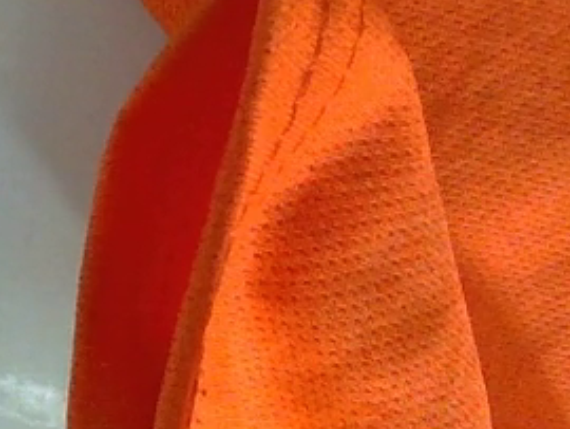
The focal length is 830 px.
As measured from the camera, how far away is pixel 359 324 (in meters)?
0.108

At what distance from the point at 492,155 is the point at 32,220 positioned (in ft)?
0.218

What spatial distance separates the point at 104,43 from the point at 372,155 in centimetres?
3.9

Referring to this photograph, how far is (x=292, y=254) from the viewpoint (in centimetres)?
10.6

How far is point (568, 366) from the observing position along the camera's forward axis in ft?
0.445

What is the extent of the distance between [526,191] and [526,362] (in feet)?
0.089

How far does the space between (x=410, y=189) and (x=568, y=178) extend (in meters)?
0.032

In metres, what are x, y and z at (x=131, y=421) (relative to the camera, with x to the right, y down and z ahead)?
(-0.015, 0.021, 0.082)

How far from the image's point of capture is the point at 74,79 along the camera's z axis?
0.368 ft

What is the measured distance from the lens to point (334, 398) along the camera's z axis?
0.111 m

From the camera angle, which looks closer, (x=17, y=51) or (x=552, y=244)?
(x=17, y=51)

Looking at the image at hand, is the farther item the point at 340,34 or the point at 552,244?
the point at 552,244

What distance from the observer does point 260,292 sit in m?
0.108

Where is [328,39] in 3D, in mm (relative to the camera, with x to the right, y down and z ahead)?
(5, -20, 97)

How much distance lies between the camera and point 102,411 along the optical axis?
83 millimetres

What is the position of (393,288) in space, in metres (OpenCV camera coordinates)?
(0.013, 0.009, 0.108)

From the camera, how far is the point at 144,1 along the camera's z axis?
10.9 centimetres

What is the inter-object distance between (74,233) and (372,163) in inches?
1.73

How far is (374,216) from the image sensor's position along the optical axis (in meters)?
0.106

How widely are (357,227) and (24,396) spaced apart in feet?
0.191
